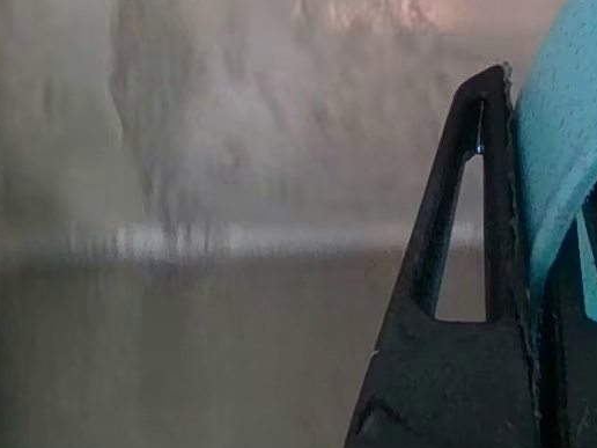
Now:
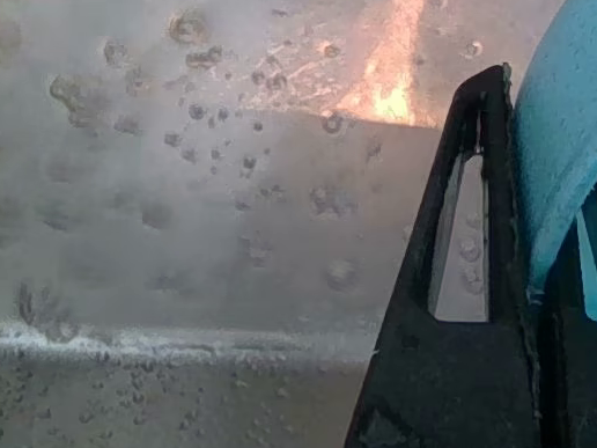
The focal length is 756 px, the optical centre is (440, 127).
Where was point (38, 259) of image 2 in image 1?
[154, 170]
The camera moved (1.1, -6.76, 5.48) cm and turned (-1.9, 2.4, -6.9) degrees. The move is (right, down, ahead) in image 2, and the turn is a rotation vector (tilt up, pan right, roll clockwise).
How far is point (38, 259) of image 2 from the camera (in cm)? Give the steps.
In image 1: (154, 170)
Lens distortion: small
With the camera's turn undone = (154, 170) rotated by (1.9, -2.4, 6.9) degrees = (116, 108)
Shift in y = 108 - 259 = -151 px
Pixels from centre = 108 - 127 = -19 px
Depth = (focal length · move down - pixels from centre · move ahead) / shift = (756 · (-6.76) - (-19) · 5.48) / (-151) = (-5110.56 - (-104.12)) / (-151) = -5006.44 / (-151) = 33.2 cm
